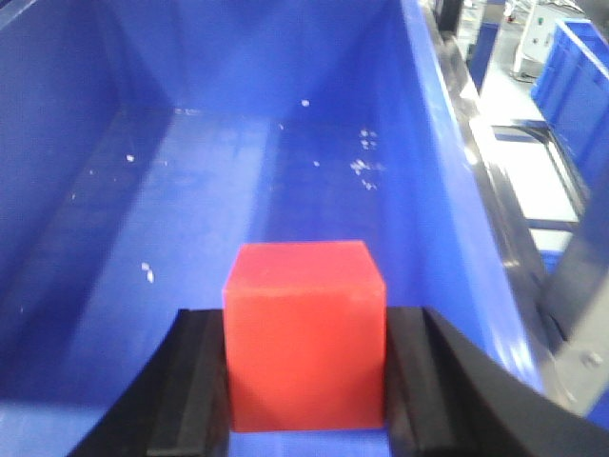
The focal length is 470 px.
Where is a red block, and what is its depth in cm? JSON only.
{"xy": [305, 311], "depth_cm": 9.7}
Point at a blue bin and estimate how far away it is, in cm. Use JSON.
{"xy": [569, 92], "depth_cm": 85.9}
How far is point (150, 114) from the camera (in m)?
0.577
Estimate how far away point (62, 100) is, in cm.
45.4
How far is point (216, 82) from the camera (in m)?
0.566
